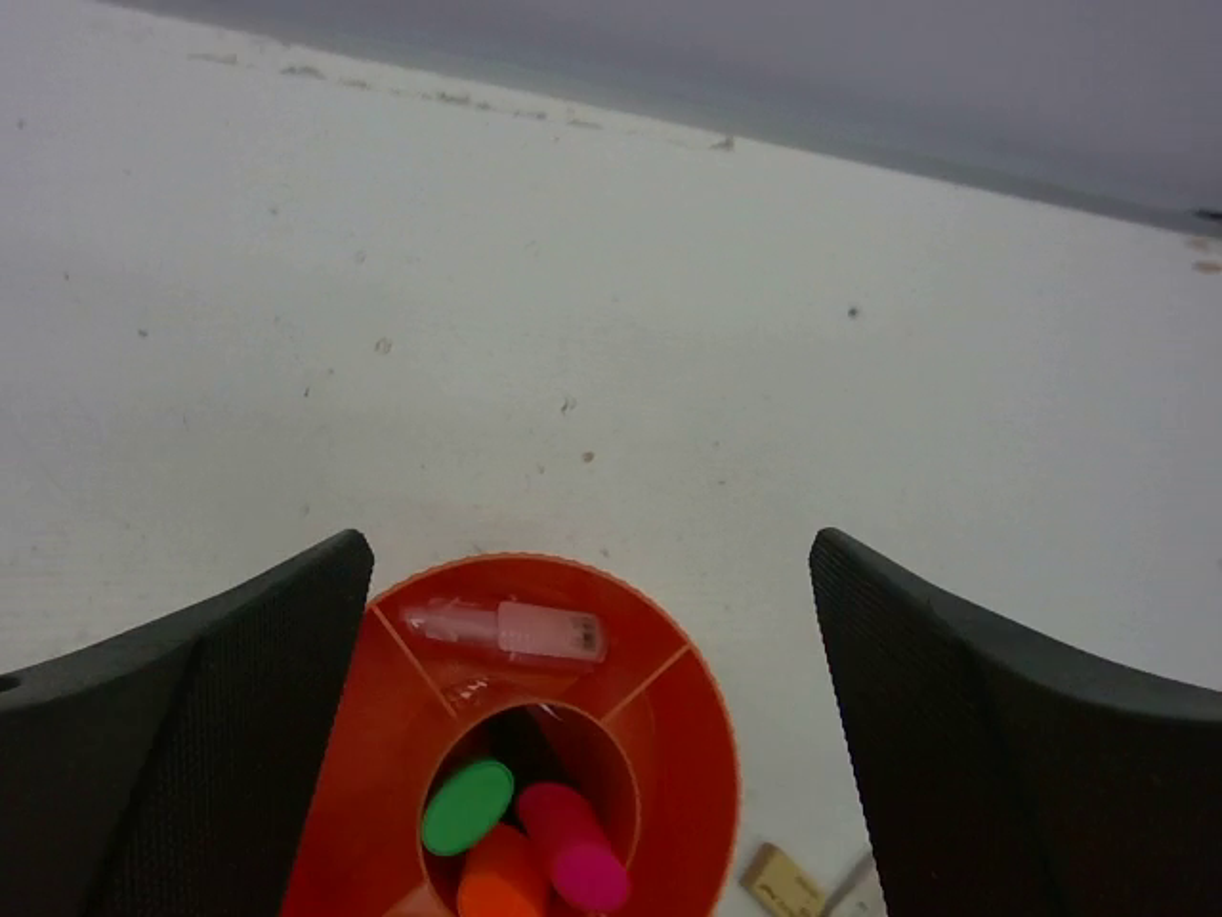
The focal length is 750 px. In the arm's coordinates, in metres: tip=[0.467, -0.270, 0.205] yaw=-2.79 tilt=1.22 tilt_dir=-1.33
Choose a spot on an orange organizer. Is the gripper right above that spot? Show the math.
Orange organizer: pixel (711, 765)
Where the gripper would land: (487, 654)
Offset right in the image ≈ 0.075 m
Offset up in the image ≈ -0.036 m
Image right, in the arm's axes = (cos(yaw), sin(yaw)) = (cos(-2.79), sin(-2.79)) = (-0.939, -0.344)
Image up, in the arm's axes = (-sin(yaw), cos(yaw)) = (0.344, -0.939)
Move = offset right · image right + offset up · image up = 0.075 · (-0.939, -0.344) + (-0.036) · (0.344, -0.939) = (-0.083, 0.008) m
Goal = tip + move = (0.467, -0.270) + (-0.083, 0.008) = (0.384, -0.262) m
Distance to move = √((-0.083)² + 0.008²) = 0.083 m
Lined up (within 0.02 m)? 0.083 ≥ 0.02, so no
